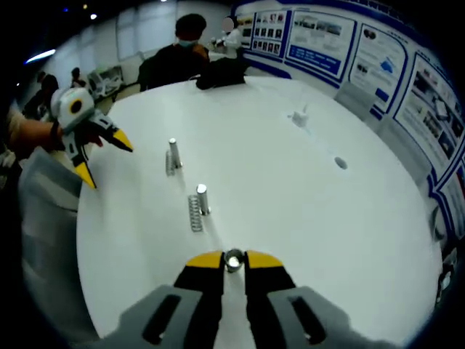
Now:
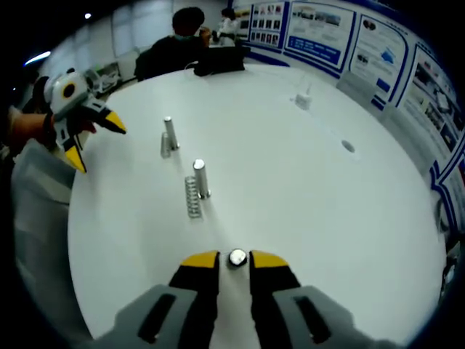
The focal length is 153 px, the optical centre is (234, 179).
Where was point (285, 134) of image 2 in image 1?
[281, 153]
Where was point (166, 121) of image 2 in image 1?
[170, 143]
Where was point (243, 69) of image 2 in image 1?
[243, 82]
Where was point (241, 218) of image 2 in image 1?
[237, 232]
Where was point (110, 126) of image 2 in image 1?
[117, 143]
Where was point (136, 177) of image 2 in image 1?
[143, 192]
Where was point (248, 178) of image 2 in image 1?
[245, 196]
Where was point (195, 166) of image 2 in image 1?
[198, 190]
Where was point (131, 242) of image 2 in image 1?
[139, 251]
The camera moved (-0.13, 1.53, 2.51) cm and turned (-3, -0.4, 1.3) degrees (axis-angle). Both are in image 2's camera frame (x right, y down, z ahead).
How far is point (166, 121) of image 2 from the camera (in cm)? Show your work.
In image 1: (170, 143)
Lens distortion: too large to triangulate
Depth ≈ 18.7 cm
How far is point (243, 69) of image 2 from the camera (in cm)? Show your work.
In image 1: (243, 82)
Lens distortion: too large to triangulate
Depth ≈ 55.7 cm
